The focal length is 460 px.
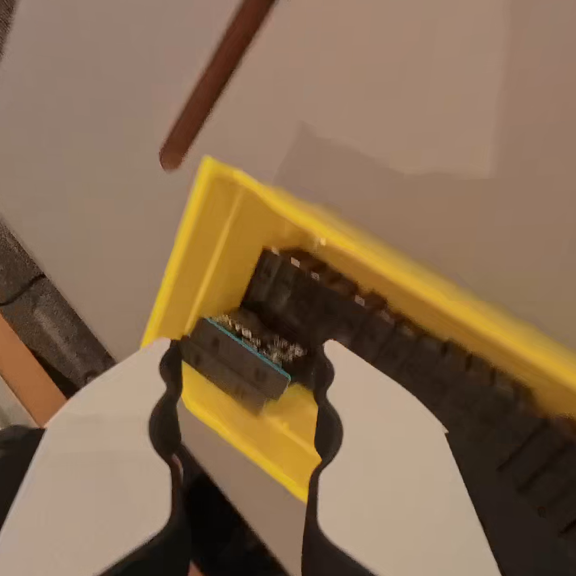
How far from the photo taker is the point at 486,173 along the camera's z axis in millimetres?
243

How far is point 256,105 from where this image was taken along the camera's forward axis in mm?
290

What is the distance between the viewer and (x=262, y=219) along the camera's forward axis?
0.778 ft

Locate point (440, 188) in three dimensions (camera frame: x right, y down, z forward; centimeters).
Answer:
(7.5, -4.5, 25.2)

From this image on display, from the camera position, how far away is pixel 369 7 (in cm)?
26.0

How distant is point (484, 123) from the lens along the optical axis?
0.24m

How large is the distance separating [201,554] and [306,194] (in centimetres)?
27.2

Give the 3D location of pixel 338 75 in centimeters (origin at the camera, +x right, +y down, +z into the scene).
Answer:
(2.4, -10.5, 26.9)

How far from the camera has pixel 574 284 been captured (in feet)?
0.76

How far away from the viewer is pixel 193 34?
30.4 cm

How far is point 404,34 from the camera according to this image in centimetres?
25.3

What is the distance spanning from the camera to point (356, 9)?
262 mm

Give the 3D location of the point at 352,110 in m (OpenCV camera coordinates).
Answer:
(0.031, -0.087, 0.267)
